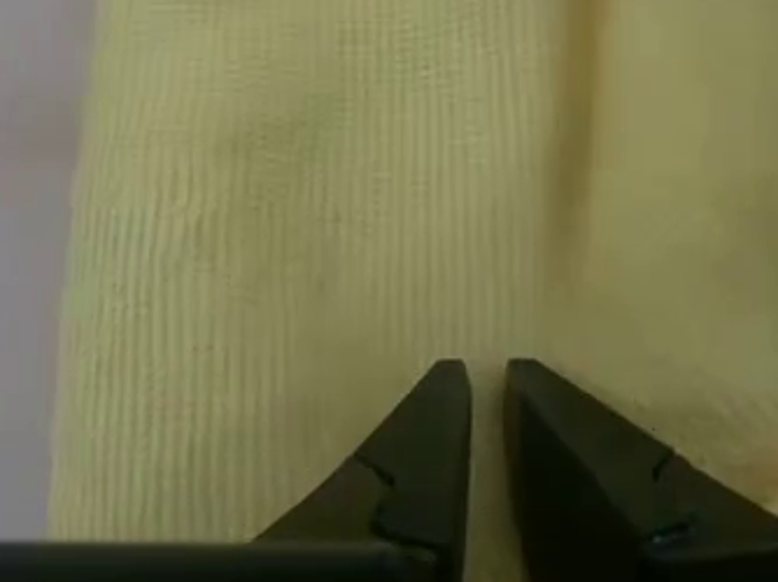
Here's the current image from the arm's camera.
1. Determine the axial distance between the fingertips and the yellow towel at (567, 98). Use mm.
It's 37 mm.
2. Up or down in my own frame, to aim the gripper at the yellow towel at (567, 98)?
Move the gripper up.
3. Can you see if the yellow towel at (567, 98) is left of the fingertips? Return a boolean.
false
